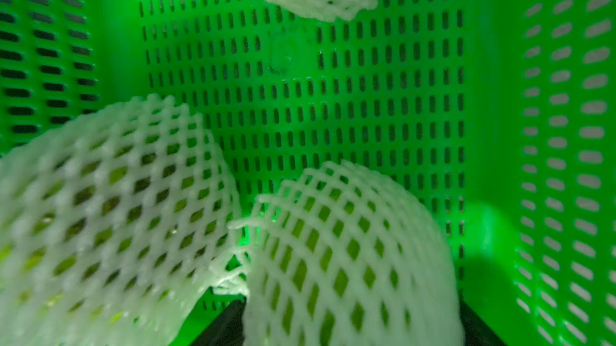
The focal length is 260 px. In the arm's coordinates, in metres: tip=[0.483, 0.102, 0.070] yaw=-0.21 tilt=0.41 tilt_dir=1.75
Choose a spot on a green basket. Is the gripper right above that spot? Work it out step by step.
Green basket: at (510, 86)
Going straight down, the gripper lands at: (354, 257)
Offset right in the image ≈ 0.068 m
Offset up in the image ≈ 0.082 m
Image right, in the arm's axes = (cos(yaw), sin(yaw)) = (cos(-0.21), sin(-0.21)) = (0.978, -0.208)
Image up, in the arm's axes = (-sin(yaw), cos(yaw)) = (0.208, 0.978)
Move = offset right × image right + offset up × image up = 0.068 × (0.978, -0.208) + 0.082 × (0.208, 0.978) = (0.084, 0.066) m
New position = tip + move = (0.483, 0.102) + (0.084, 0.066) = (0.567, 0.168) m
Distance to move = √(0.084² + 0.066²) = 0.107 m
Lined up (within 0.02 m)? 0.107 ≥ 0.02, so no
